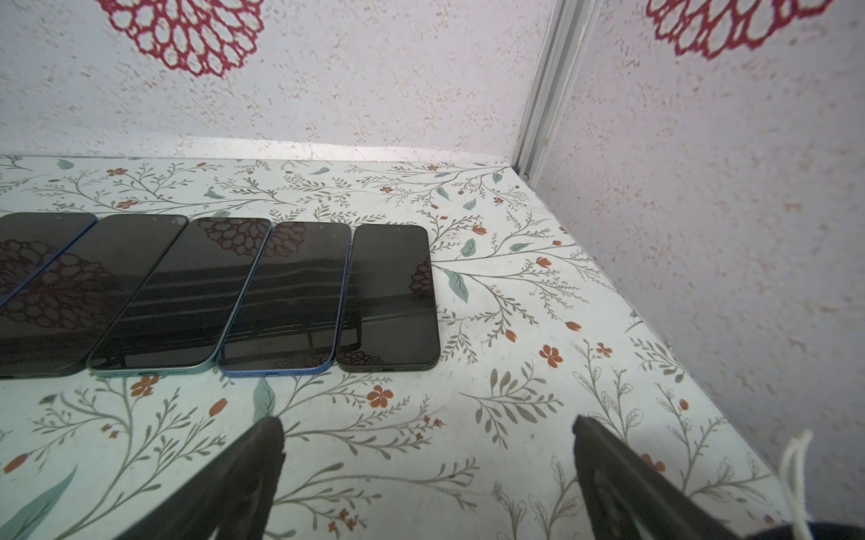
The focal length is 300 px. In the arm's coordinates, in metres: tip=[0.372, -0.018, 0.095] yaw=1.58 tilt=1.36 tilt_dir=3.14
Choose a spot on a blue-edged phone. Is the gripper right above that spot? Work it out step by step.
Blue-edged phone: pixel (284, 334)
Spot straight below the gripper: (413, 516)
Offset right in the picture: about -0.092 m
Offset up in the picture: about 0.091 m
Picture right, in the arm's axes = (cos(yaw), sin(yaw)) = (cos(1.58), sin(1.58)) = (-0.009, 1.000)
Picture up, in the arm's axes = (-sin(yaw), cos(yaw)) = (-1.000, -0.009)
Move = offset right * picture right + offset up * picture up = -0.092 * (-0.009, 1.000) + 0.091 * (-1.000, -0.009) = (-0.090, -0.093) m
Goal = tip + move = (0.372, -0.018) + (-0.090, -0.093) = (0.282, -0.111) m
Length of the move = sqrt((-0.090)^2 + (-0.093)^2) = 0.129 m
Lined up (within 0.02 m)? 0.129 >= 0.02, so no
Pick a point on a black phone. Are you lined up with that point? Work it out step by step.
Black phone: pixel (389, 334)
Spot straight below the gripper: (413, 516)
Offset right in the picture: about -0.021 m
Offset up in the picture: about 0.097 m
Picture right, in the arm's axes = (cos(yaw), sin(yaw)) = (cos(1.58), sin(1.58)) = (-0.009, 1.000)
Picture up, in the arm's axes = (-sin(yaw), cos(yaw)) = (-1.000, -0.009)
Move = offset right * picture right + offset up * picture up = -0.021 * (-0.009, 1.000) + 0.097 * (-1.000, -0.009) = (-0.097, -0.022) m
Goal = tip + move = (0.372, -0.018) + (-0.097, -0.022) = (0.275, -0.040) m
Length of the move = sqrt((-0.097)^2 + (-0.022)^2) = 0.099 m
Lined up (within 0.02 m)? 0.099 >= 0.02, so no
